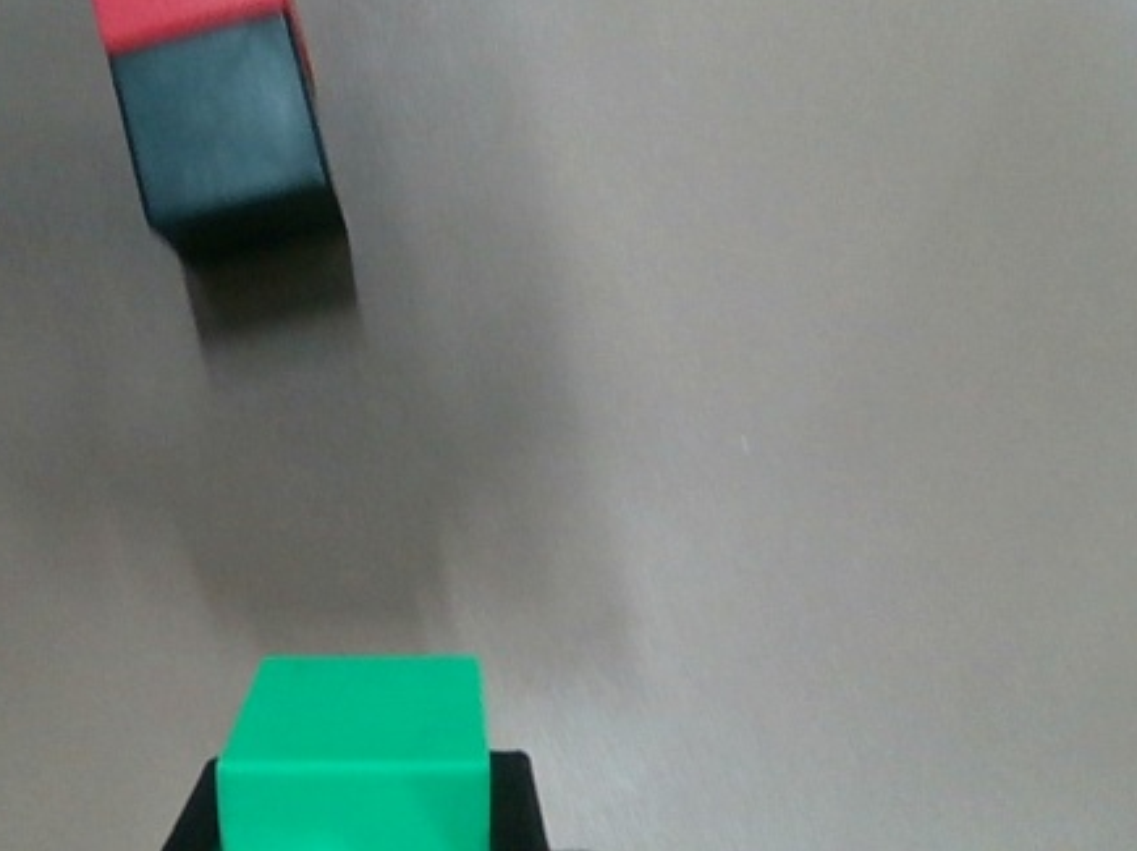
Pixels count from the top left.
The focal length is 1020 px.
### To get the black block seen at 221,121 sharp after focusing on the green cube seen at 354,768, would the focus have to move closer in?
no

### First claim: the green cube seen at 354,768 is closer to the camera than the black block seen at 221,121. Second claim: the black block seen at 221,121 is closer to the camera than the green cube seen at 354,768. Which should be rejected, the first claim or the second claim?
the second claim

